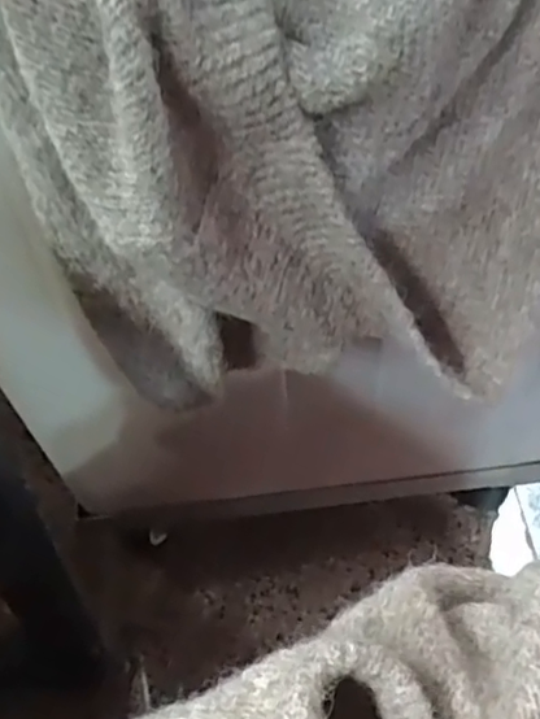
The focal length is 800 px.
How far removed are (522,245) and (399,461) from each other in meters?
0.420

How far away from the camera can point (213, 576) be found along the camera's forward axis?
3.715ft

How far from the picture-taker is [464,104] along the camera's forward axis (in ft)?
1.663

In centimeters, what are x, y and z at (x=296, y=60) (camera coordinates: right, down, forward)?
(1.6, -15.2, 44.8)

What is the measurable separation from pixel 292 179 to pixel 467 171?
120 millimetres

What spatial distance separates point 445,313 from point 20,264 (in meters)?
0.331

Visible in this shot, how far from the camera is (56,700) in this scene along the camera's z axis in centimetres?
93.8

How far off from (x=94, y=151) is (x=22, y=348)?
319mm

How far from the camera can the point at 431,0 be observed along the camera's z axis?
0.429 metres

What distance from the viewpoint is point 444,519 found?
1.115 metres

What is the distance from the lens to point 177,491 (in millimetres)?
893

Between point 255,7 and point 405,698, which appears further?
point 255,7

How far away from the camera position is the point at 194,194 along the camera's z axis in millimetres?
471

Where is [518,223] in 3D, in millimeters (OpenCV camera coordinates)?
(169, -89, 546)

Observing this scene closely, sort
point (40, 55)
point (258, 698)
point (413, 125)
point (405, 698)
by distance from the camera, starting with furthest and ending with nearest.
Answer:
point (413, 125), point (40, 55), point (258, 698), point (405, 698)

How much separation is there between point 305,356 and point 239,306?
0.419 ft

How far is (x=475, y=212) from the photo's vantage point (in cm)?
54.9

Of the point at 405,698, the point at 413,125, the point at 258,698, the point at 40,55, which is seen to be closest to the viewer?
the point at 405,698

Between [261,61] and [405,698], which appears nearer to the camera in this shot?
[405,698]

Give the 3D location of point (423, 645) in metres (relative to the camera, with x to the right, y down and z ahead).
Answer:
(0.066, 0.124, 0.326)

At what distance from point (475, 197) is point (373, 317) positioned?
0.106m

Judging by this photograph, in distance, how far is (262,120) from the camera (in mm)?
461
